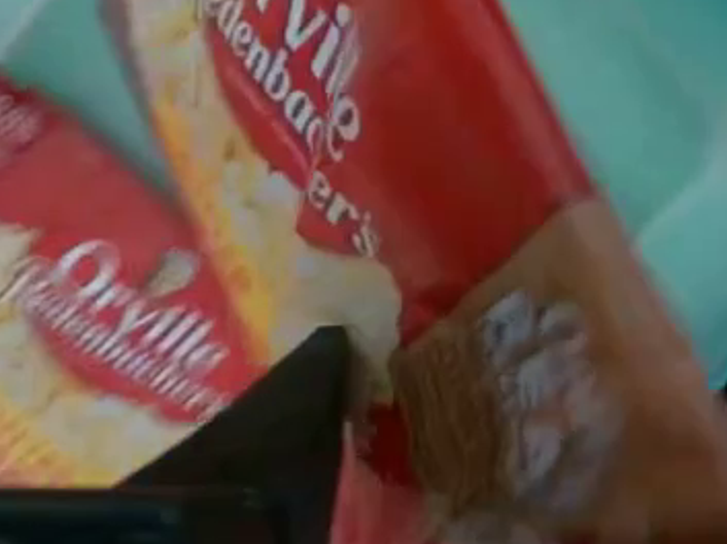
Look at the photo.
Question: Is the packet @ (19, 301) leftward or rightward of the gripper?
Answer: Left.

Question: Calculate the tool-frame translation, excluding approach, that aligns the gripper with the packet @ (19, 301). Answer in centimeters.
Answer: 10.8cm left and 3.1cm down.

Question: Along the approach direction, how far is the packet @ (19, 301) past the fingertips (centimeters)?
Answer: 7.9cm.

